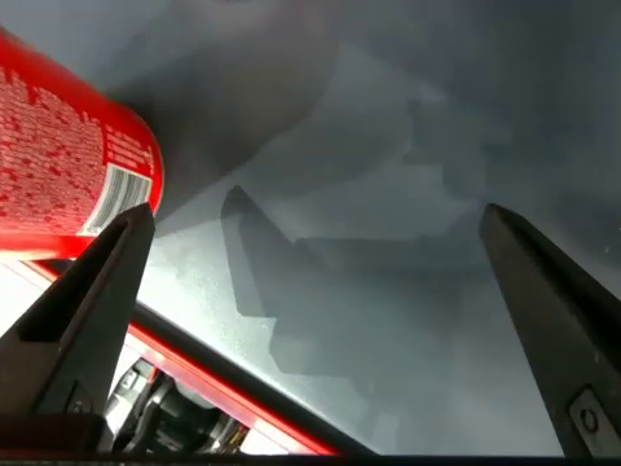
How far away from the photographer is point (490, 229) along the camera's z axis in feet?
0.404

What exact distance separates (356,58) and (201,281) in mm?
111

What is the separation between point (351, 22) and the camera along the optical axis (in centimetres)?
17.3

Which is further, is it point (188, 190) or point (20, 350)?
point (188, 190)

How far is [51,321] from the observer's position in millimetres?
79

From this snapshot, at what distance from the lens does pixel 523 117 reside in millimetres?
171

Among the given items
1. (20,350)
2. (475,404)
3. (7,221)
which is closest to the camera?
(20,350)

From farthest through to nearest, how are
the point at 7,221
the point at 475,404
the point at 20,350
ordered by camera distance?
the point at 475,404
the point at 7,221
the point at 20,350

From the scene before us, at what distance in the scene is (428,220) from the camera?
169mm

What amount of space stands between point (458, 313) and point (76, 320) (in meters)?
0.136

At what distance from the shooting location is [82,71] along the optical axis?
0.580 ft

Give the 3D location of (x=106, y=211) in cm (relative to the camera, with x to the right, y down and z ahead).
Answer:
(-7.0, -0.7, 14.0)

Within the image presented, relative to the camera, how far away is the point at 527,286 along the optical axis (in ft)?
0.338

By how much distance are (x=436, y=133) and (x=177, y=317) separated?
12.9 cm

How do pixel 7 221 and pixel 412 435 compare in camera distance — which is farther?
pixel 412 435

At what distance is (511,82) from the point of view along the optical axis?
0.562ft

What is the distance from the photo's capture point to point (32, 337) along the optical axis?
7.5cm

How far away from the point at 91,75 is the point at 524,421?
0.741ft

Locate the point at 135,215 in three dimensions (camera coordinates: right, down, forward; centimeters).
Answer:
(-4.8, -0.5, 11.1)

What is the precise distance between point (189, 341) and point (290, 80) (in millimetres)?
115

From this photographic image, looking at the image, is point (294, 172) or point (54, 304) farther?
point (294, 172)

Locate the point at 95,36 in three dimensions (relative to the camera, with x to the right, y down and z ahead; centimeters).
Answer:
(-9.4, -8.5, 17.6)

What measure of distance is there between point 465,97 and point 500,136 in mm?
21
